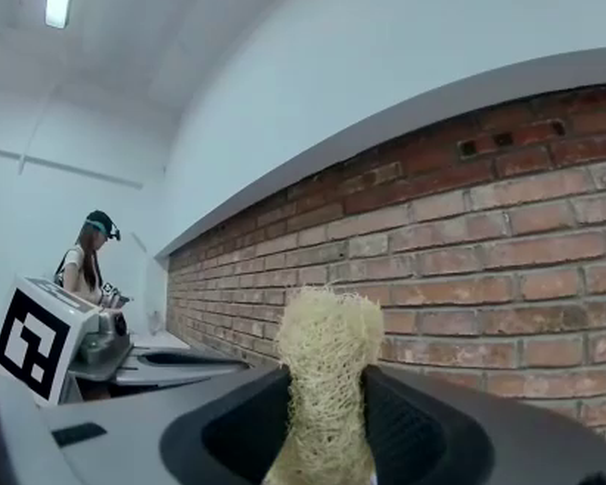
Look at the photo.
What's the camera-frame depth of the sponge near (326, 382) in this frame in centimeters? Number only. 8
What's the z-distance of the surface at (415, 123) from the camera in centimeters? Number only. 41
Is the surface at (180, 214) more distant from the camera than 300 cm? No.
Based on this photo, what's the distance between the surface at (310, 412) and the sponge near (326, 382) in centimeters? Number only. 2
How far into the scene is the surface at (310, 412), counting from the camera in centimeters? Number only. 9
